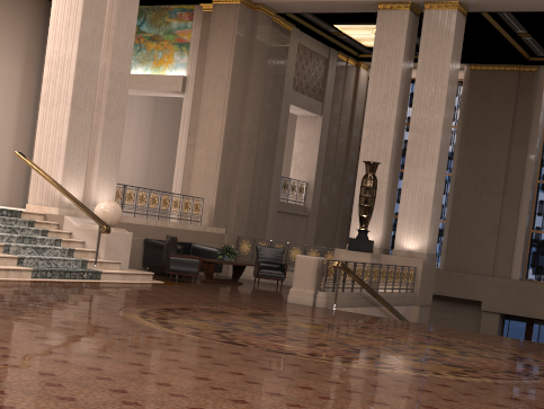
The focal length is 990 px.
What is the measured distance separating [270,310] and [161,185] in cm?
1720

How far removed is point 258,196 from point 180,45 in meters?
4.13

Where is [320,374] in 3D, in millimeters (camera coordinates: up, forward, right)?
(-1385, 8124, 389)

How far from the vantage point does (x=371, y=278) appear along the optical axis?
727 inches

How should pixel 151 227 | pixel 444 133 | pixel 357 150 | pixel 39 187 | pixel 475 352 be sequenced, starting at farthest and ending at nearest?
pixel 357 150 > pixel 444 133 > pixel 151 227 > pixel 39 187 > pixel 475 352

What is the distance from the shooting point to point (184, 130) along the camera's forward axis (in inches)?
941

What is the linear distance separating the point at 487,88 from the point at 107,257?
14.4 meters

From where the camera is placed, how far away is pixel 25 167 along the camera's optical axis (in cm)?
2498

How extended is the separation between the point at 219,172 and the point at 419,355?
1229cm

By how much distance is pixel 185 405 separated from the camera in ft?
19.4

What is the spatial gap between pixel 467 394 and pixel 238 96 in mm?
15608

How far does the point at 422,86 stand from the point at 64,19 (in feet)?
25.9

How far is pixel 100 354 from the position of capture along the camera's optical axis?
7545mm

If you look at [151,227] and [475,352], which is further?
[151,227]

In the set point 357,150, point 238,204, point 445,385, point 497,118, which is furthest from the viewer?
point 357,150

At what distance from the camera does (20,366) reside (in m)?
6.45

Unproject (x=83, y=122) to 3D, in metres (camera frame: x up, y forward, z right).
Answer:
(1.49, 17.79, -3.40)

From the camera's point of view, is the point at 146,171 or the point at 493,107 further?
the point at 146,171

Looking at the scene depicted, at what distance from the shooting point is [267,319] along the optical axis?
42.1 feet

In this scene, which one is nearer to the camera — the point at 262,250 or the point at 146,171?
the point at 262,250

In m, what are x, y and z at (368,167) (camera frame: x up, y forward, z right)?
(0.74, 20.35, 1.92)

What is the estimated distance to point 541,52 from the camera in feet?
86.0

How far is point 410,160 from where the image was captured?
2144cm
